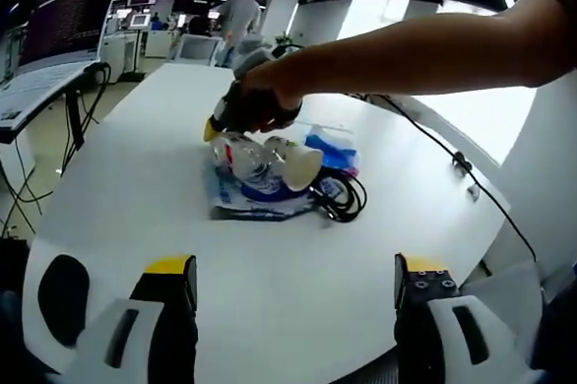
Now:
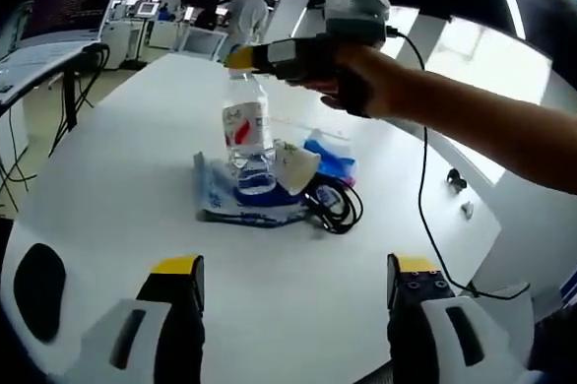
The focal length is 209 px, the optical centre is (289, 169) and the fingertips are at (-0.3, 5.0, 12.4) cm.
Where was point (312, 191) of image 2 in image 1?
[316, 184]
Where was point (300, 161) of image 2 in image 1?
[302, 156]
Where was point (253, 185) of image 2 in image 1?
[260, 182]
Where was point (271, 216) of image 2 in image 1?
[279, 209]
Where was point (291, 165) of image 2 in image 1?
[293, 163]
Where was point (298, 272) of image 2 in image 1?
[305, 262]
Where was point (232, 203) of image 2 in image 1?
[242, 199]
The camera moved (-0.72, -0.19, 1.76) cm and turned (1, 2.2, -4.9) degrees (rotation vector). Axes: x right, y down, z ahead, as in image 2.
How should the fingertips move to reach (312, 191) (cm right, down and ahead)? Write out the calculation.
In image 1: (316, 184)
Lens distortion: small
With the camera's turn undone = (316, 184) rotated by (-1, -2.2, 4.9) degrees = (306, 190)
Disparity in x = 306 - 312 = -6 px, too small to triangulate
Depth by eye ≈ 32.6 cm
Right of the camera = (x - centre x) · depth / focal length = (312 - 289) · 32.6 / 209 = 3.6 cm
Down from the camera = (y - centre y) · depth / focal length = (191 - 169) · 32.6 / 209 = 3.4 cm
From the fingertips = (right, down, depth) - fingertips = (3.6, 3.4, 32.6) - (-0.3, 5.0, 12.4) = (3.9, -1.6, 20.2) cm
Between the fingers? no
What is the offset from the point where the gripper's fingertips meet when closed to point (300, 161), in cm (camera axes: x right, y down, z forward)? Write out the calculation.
In image 1: (302, 156)
Lens distortion: small
With the camera's turn undone = (302, 156) rotated by (-1, -2.2, 4.9) degrees = (295, 160)
Disparity in x = 295 - 300 = -5 px, too small to triangulate
Depth by eye ≈ 28.5 cm
Right of the camera = (x - centre x) · depth / focal length = (300 - 289) · 28.5 / 209 = 1.5 cm
Down from the camera = (y - centre y) · depth / focal length = (161 - 169) · 28.5 / 209 = -1.1 cm
From the fingertips = (right, down, depth) - fingertips = (1.5, -1.1, 28.5) - (-0.3, 5.0, 12.4) = (1.8, -6.1, 16.1) cm
Between the fingers? no
